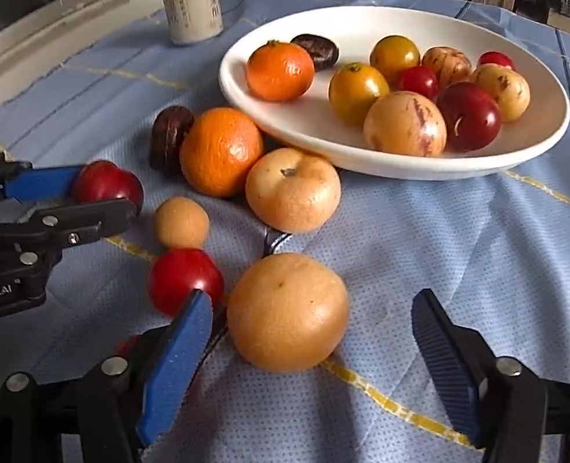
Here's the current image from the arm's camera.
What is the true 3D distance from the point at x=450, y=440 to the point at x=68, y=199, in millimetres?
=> ~218 millimetres
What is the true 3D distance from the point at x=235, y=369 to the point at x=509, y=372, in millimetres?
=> ~101 millimetres
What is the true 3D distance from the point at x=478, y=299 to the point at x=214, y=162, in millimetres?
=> ~137 millimetres
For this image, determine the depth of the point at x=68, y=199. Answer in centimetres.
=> About 17.7 centimetres from the camera.
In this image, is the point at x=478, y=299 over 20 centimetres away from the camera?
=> no
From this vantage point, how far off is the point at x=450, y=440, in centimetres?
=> About 10.3 centimetres from the camera.
